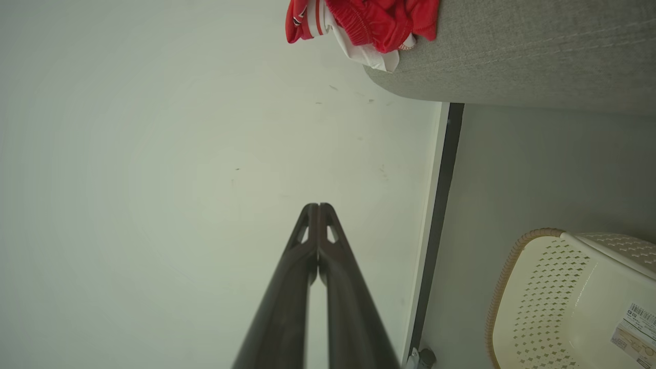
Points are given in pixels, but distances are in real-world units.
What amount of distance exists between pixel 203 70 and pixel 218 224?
14.96 inches

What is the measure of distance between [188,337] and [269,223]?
0.54 meters

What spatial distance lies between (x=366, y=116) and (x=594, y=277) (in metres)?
0.52

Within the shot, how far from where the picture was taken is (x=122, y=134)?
552 mm

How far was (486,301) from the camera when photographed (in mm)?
636

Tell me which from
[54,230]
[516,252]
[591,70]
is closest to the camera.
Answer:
[591,70]

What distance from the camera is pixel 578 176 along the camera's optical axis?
1.320 feet

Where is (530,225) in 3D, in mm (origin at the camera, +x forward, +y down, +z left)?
(499, 45, -411)

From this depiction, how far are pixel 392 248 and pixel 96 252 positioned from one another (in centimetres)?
84.8

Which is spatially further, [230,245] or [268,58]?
[230,245]

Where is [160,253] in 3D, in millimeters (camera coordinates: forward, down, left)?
(697, 143, 479)

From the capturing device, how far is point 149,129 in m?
0.56

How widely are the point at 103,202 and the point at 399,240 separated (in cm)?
81.1

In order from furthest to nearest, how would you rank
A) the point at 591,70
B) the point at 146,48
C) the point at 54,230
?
the point at 54,230, the point at 146,48, the point at 591,70

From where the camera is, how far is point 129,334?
801 millimetres

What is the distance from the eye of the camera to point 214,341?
34.14 inches

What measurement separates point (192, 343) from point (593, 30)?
112.9 cm

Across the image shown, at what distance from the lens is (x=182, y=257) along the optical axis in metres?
0.71

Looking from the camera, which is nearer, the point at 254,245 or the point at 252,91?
the point at 252,91

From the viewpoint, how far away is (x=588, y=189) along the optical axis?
15.30 inches

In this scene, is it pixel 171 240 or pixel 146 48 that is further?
pixel 171 240

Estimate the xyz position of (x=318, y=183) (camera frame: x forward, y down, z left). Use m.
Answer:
(0.667, -0.055, 0.028)

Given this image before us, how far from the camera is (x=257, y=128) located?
0.59 meters
